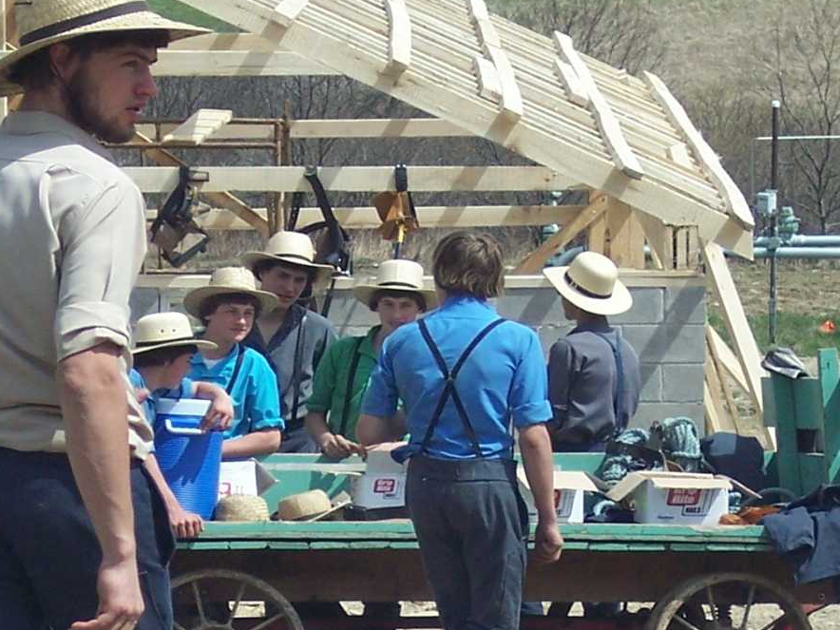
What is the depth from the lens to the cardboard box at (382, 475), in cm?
1394.4
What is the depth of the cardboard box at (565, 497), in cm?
1367.1
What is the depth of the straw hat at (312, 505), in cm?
1381.9
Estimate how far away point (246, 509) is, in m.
13.398
